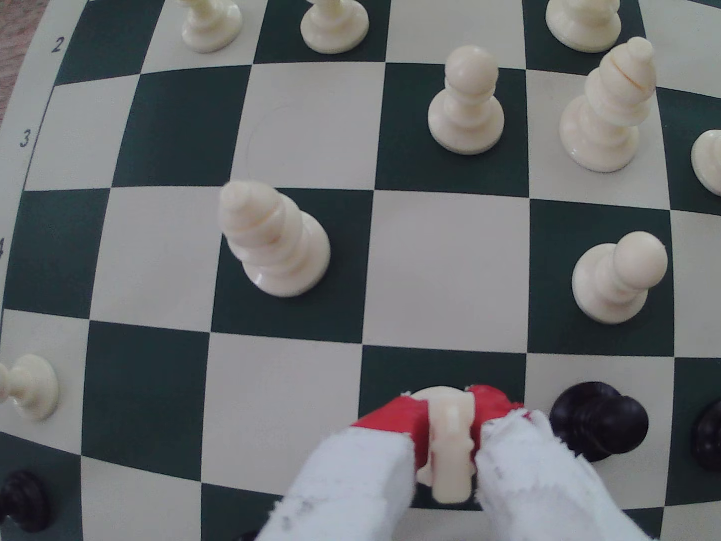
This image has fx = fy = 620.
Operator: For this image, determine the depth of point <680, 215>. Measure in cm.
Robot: about 13.8 cm
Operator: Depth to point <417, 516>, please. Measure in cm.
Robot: about 13.0 cm
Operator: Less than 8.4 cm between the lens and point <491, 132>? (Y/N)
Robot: N
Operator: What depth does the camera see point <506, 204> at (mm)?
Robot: about 144 mm
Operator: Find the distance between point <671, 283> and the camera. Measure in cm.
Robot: about 13.4 cm
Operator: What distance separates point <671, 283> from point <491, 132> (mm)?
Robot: about 57 mm
